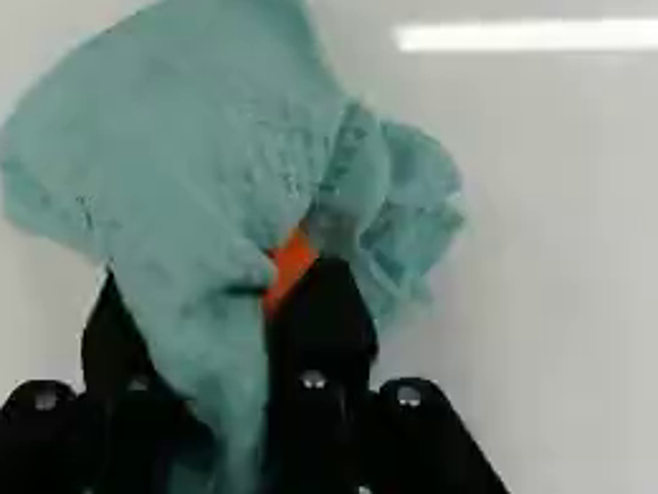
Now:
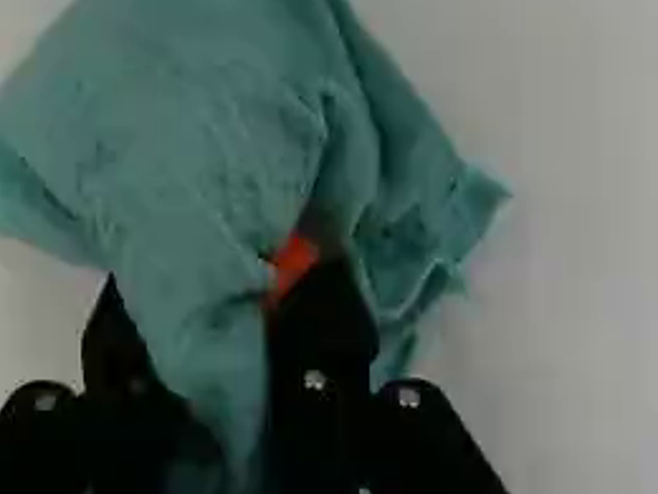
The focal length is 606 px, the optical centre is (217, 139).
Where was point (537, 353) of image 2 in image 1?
[488, 395]
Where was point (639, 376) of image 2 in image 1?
[585, 415]
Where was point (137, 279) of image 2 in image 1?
moved
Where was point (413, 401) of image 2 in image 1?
on the gripper
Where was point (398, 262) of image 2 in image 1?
moved
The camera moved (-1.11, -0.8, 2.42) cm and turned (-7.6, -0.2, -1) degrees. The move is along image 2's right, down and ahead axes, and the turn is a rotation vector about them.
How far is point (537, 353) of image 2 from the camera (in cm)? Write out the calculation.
Same point in image 1: (488, 395)
Lens distortion: small
Without the rotation = (488, 395) rotated by (7.6, 0.2, 1) degrees = (475, 310)
Shift in x = 475 - 537 = -62 px
Pixels from centre = 475 - 217 = 258 px
Depth = (focal length * move right - pixels from centre * move ahead) / shift = (606 * (-1.11) - 258 * 2.42) / (-62) = (-672.66 - 624.36) / (-62) = -1297.02 / (-62) = 20.9 cm
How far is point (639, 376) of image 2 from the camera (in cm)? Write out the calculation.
Same point in image 1: (585, 415)
Lens distortion: small
Without the rotation = (585, 415) rotated by (7.6, 0.2, 1) degrees = (566, 329)
Shift in x = 566 - 639 = -73 px
Pixels from centre = 566 - 217 = 349 px
Depth = (focal length * move right - pixels from centre * move ahead) / shift = (606 * (-1.11) - 349 * 2.42) / (-73) = (-672.66 - 844.58) / (-73) = -1517.24 / (-73) = 20.8 cm
